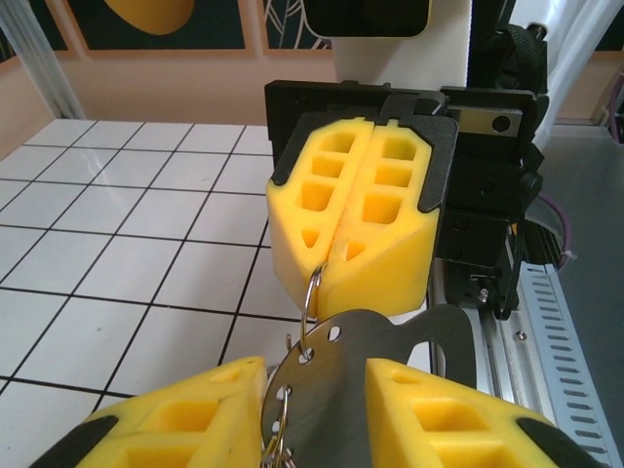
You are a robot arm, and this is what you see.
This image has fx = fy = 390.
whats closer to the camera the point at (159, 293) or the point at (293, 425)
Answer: point at (293, 425)
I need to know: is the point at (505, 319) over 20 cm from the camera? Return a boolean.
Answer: True
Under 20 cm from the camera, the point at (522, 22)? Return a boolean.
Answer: False
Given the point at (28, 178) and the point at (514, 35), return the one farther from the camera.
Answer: point at (28, 178)
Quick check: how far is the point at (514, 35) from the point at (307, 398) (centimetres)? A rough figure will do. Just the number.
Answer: 22
